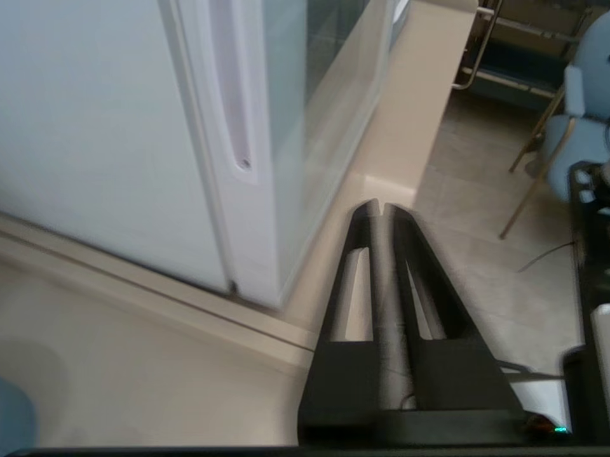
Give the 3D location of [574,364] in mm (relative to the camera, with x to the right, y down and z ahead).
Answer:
(383, 194, 547)

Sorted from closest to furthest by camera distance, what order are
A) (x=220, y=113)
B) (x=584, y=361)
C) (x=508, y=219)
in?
(x=220, y=113) < (x=584, y=361) < (x=508, y=219)

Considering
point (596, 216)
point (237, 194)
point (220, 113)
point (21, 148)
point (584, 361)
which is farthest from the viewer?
point (596, 216)

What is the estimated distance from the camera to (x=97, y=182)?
1.093ft

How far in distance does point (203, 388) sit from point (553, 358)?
1461 mm

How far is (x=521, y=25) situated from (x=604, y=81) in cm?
71.9

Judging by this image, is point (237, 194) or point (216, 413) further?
point (216, 413)

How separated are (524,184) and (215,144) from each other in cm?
200.5

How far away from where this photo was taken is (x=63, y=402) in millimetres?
351

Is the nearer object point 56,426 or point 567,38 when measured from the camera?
point 56,426

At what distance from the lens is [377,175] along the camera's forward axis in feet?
1.731

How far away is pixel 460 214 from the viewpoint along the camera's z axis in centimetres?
176.8

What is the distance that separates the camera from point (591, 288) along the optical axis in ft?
1.778

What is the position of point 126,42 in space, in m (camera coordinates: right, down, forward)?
(-0.091, -0.096, 0.222)

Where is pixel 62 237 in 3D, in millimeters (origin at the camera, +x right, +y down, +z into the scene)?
(-231, 8, 421)

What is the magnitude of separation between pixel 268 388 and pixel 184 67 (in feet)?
0.848

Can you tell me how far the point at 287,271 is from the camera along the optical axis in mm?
372

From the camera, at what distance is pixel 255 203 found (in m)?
0.281

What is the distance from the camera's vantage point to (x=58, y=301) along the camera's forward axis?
404 millimetres

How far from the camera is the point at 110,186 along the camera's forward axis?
331mm

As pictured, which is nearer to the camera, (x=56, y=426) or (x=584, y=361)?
(x=56, y=426)

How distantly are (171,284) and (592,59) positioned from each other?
1572 millimetres

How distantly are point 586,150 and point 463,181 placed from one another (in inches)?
24.62
